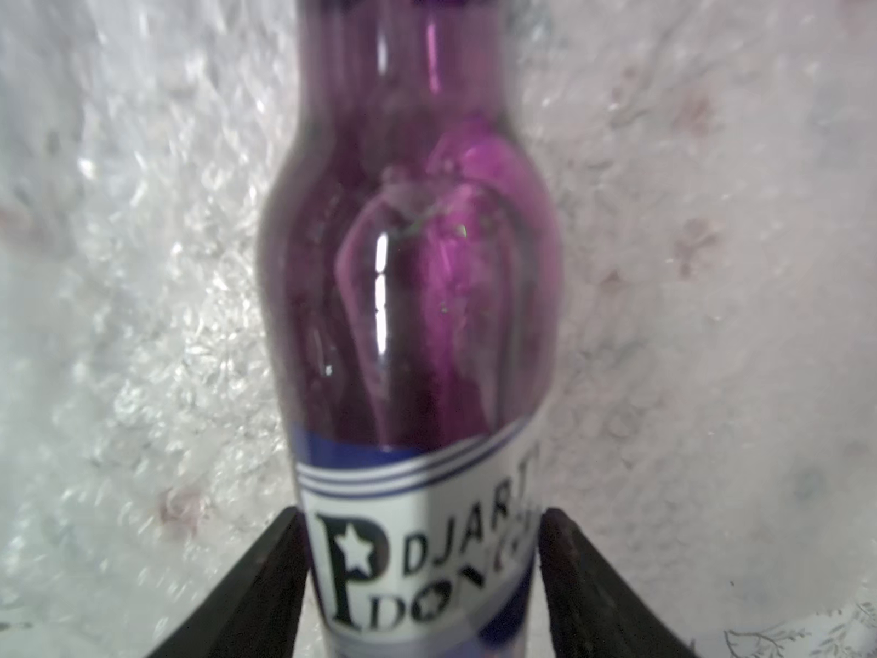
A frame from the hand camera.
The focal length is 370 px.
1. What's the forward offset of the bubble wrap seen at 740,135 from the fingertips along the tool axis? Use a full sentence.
Projected onto the approach axis, the distance from the fingertips to the bubble wrap seen at 740,135 comes to 2.2 inches.
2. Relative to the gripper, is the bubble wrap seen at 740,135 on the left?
no
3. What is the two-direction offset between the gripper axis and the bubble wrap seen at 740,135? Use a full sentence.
To line the gripper up with the bubble wrap seen at 740,135 in its own frame, it should move 3.5 inches right and 3.4 inches up.
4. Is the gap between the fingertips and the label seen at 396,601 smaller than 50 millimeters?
yes
